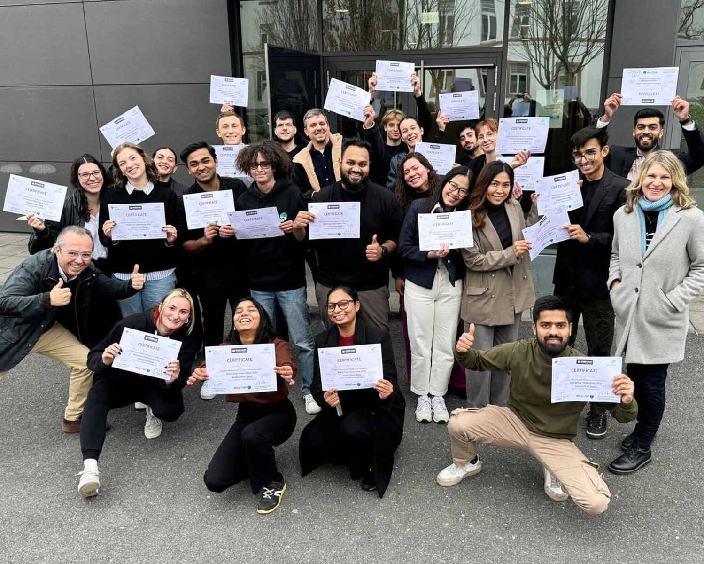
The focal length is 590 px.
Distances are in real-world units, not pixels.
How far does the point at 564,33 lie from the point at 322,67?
11.2ft

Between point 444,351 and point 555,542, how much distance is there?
60.9 inches

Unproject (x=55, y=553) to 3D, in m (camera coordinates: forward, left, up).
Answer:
(3.15, 1.57, -1.44)

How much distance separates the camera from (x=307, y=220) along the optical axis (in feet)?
13.9

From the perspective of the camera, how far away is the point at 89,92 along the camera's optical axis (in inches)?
363

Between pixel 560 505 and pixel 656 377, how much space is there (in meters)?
0.97

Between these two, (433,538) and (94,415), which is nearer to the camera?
(433,538)

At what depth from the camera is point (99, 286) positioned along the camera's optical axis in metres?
4.30

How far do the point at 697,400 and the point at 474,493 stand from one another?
7.08 ft

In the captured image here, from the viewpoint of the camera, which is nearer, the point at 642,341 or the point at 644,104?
the point at 642,341

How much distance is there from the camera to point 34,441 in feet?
13.9

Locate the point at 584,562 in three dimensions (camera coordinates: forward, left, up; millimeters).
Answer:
(2988, -1171, -1413)

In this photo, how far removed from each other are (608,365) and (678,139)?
6.00 m

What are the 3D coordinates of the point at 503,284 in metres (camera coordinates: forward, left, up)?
(4.06, -1.04, -0.02)

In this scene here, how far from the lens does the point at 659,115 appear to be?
4426mm

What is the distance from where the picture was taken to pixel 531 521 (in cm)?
329

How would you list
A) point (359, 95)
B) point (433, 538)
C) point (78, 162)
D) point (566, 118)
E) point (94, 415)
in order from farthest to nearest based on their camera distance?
point (566, 118), point (359, 95), point (78, 162), point (94, 415), point (433, 538)

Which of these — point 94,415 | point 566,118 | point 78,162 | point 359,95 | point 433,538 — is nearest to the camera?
point 433,538

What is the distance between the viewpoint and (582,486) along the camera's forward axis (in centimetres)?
320

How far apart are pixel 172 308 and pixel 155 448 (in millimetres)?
1022

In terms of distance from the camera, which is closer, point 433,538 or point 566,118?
point 433,538

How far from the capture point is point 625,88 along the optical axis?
486 centimetres

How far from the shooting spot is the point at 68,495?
3631 mm
